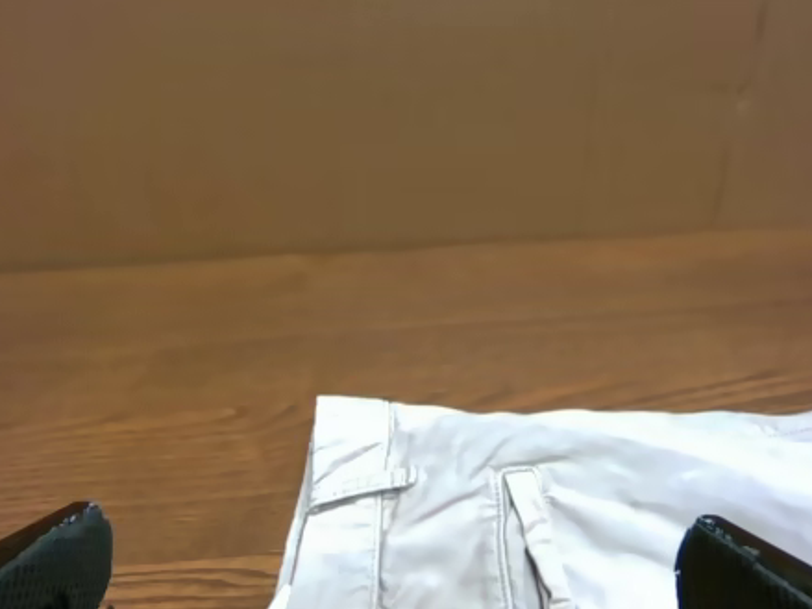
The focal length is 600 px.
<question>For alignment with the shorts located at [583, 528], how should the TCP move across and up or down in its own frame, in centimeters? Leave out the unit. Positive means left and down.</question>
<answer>(-8.1, 12.3)</answer>
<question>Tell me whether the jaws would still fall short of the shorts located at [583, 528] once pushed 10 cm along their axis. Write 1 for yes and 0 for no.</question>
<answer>1</answer>
